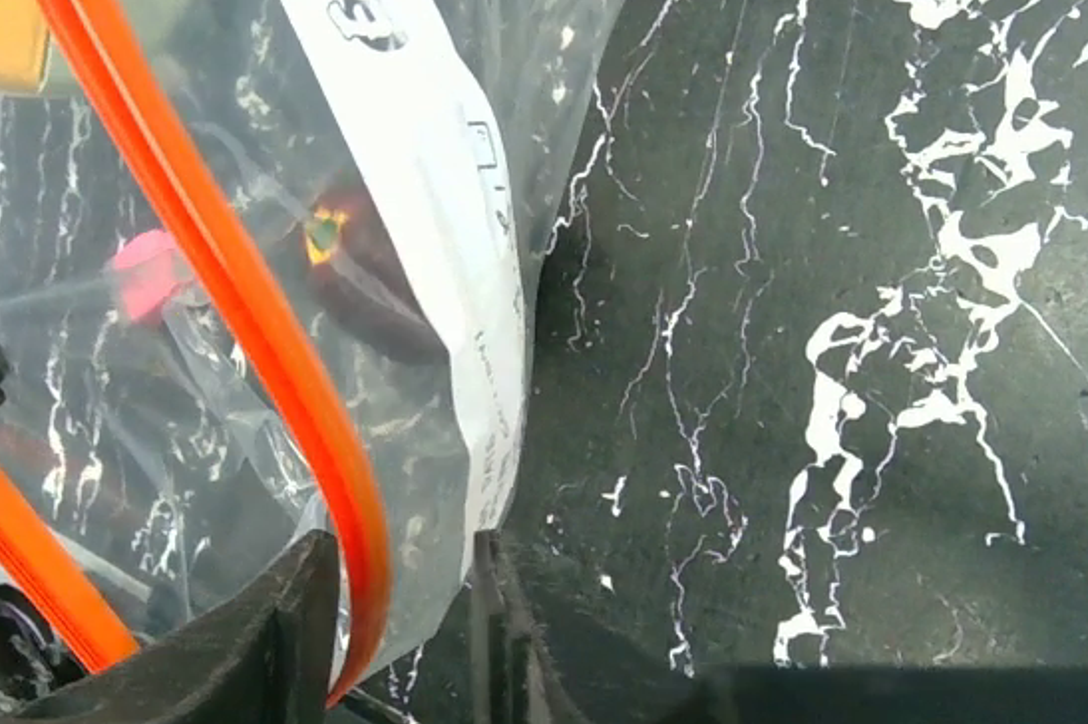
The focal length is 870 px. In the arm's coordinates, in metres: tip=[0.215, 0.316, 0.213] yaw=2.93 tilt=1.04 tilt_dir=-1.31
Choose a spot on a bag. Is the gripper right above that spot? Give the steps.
Bag: pixel (253, 301)
Spot straight below the gripper: (755, 492)
Gap right in the image ≈ 0.012 m, after correcting for the viewing angle (in raw pixels, the point is left of the landing spot)
Gap up in the image ≈ 0.036 m
Image right, in the arm's axes = (cos(yaw), sin(yaw)) = (cos(2.93), sin(2.93)) = (-0.978, 0.210)
Image up, in the arm's axes = (-sin(yaw), cos(yaw)) = (-0.210, -0.978)
Move = gap right × image right + gap up × image up = 0.012 × (-0.978, 0.210) + 0.036 × (-0.210, -0.978) = (-0.019, -0.033) m
Target = tip + move = (0.215, 0.316) + (-0.019, -0.033) = (0.196, 0.283) m
Distance to move = √((-0.019)² + (-0.033)²) = 0.038 m
Lined up (within 0.02 m)? 0.038 ≥ 0.02, so no
